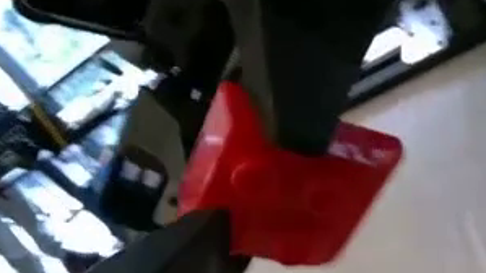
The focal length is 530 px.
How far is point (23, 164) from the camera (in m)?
2.319
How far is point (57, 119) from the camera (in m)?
2.211
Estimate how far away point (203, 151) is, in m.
0.114
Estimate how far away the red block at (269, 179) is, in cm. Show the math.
Physical size ≈ 3.9 cm
Edges: (193, 154), (364, 211)
Size in the image = √((364 − 193)² + (211 − 154)²) = 180 px
Distance from the camera = focal length × physical size ÷ size in the image = 530 × 3.9 ÷ 180 = 11.5 cm
